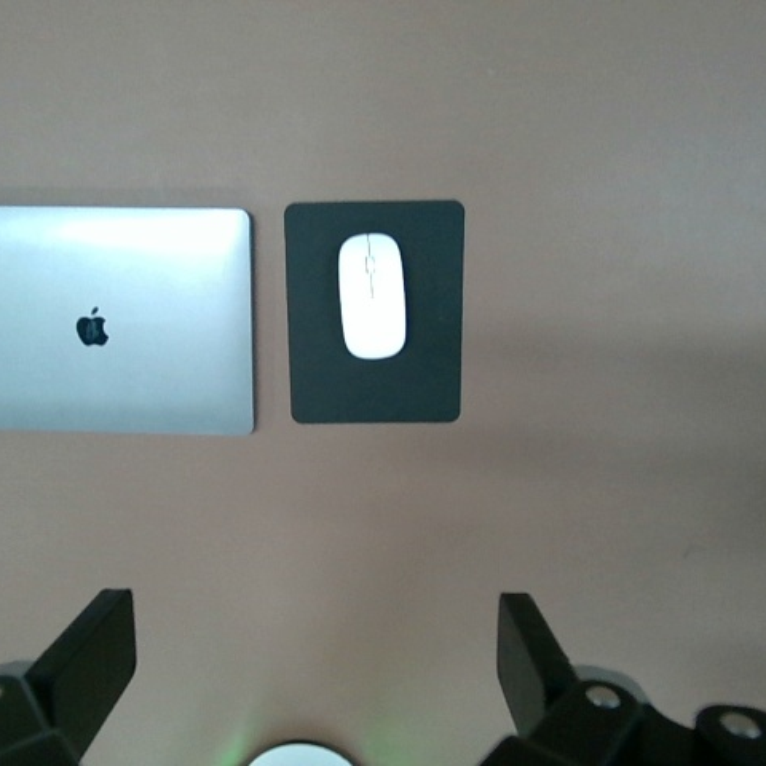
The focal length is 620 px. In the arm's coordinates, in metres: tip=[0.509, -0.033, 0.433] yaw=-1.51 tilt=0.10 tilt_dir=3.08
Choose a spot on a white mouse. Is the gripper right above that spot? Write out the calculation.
White mouse: pixel (372, 296)
Spot straight below the gripper: (349, 369)
Gap right in the image ≈ 0.022 m
Gap up in the image ≈ 0.070 m
Image right, in the arm's axes = (cos(yaw), sin(yaw)) = (cos(-1.51), sin(-1.51)) = (0.061, -0.998)
Image up, in the arm's axes = (-sin(yaw), cos(yaw)) = (0.998, 0.061)
Move = gap right * image right + gap up * image up = 0.022 * (0.061, -0.998) + 0.070 * (0.998, 0.061) = (0.071, -0.018) m
New position = tip + move = (0.509, -0.033) + (0.071, -0.018) = (0.580, -0.051) m
Length of the move = sqrt(0.071^2 + (-0.018)^2) = 0.073 m
Lined up (within 0.02 m)? 0.073 >= 0.02, so no
